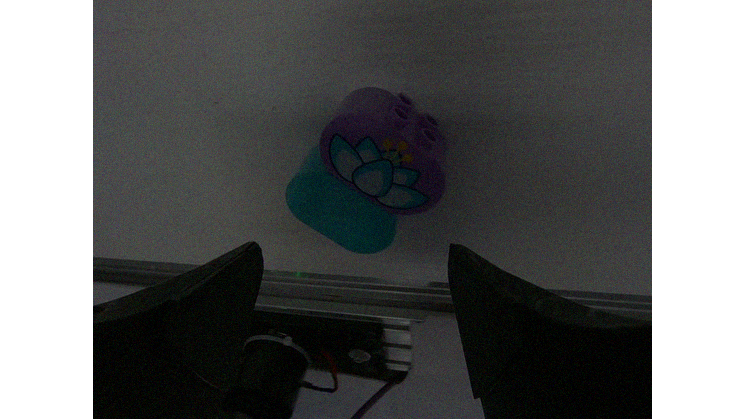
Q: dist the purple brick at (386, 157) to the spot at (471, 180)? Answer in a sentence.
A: The spot at (471, 180) lies at a distance from the purple brick at (386, 157) of about 0.061 meters.
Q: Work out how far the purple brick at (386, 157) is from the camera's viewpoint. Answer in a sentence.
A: The purple brick at (386, 157) is at a depth of 0.155 meters.
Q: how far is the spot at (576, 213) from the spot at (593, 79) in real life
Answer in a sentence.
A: Measured point to point, the spot at (593, 79) and the spot at (576, 213) are 0.075 meters apart.
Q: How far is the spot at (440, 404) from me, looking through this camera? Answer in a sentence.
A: The estimated depth of the spot at (440, 404) from the camera is 0.365 meters.
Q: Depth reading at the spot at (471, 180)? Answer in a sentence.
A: The spot at (471, 180) has a depth from the camera of 0.190 meters.
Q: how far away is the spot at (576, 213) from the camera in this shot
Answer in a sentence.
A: The spot at (576, 213) has a depth from the camera of 0.189 meters.
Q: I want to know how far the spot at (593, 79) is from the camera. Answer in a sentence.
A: The z-distance from the camera to the spot at (593, 79) is 0.146 meters.
